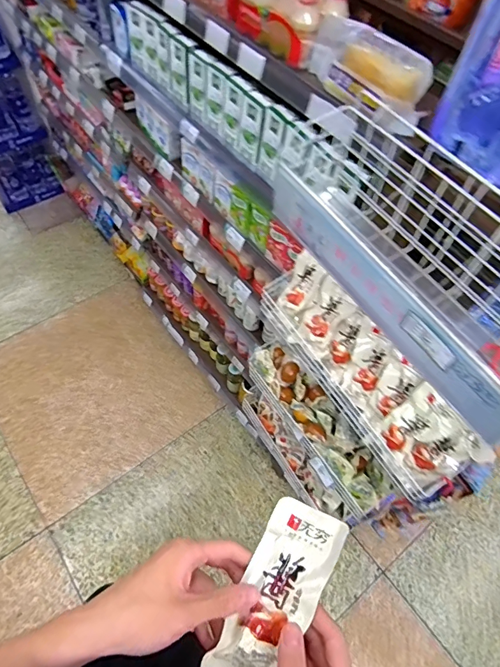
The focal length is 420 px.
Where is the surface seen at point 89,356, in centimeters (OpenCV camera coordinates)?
(-67.8, 9.8, 178.8)

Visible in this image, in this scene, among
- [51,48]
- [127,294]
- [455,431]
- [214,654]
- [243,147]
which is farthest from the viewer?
[127,294]

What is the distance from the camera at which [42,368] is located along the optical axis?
174.0 cm

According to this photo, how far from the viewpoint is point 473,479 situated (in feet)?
1.915

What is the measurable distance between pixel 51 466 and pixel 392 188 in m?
1.520

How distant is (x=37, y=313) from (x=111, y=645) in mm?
1781

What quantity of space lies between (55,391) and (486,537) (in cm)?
170.9

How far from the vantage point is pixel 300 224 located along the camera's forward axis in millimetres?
519

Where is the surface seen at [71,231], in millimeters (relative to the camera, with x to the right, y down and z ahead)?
(-879, -503, 2080)

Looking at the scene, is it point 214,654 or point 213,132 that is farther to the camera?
point 213,132

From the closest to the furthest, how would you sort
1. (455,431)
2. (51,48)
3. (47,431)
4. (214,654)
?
(214,654) → (455,431) → (51,48) → (47,431)

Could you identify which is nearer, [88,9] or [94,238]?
[88,9]

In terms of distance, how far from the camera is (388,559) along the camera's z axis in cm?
145.9

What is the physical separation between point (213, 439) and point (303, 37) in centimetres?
133.9

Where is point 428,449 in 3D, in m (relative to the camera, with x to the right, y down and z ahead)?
(0.253, 0.165, 0.600)

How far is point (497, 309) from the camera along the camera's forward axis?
0.459 metres

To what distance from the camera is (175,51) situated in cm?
86.0

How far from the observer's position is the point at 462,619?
1386mm

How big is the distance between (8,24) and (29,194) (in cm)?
80.7

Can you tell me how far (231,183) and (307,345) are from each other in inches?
17.45

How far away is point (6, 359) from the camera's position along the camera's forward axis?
5.730ft

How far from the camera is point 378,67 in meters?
0.563
